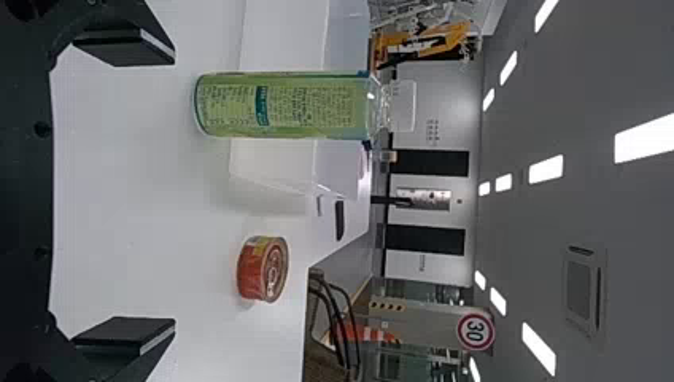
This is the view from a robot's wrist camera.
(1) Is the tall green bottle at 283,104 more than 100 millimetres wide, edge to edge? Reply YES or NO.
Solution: NO
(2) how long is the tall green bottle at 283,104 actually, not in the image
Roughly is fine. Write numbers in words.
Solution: One hundred forty-three millimetres
